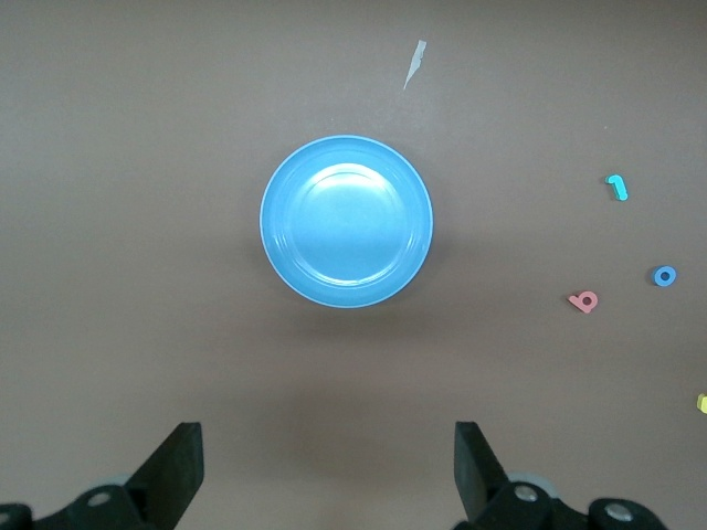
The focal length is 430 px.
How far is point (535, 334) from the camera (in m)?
0.54
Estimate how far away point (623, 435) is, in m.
0.56
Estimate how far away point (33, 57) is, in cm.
48.7
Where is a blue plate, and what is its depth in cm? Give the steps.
Pixel: (347, 209)
Endpoints: (261, 221), (432, 221)
Size in the image = 432 − 261 = 171 px
Physical size ≈ 19.7 cm
Distance = focal length × physical size ÷ size in the image = 430 × 19.7 ÷ 171 = 49.5 cm
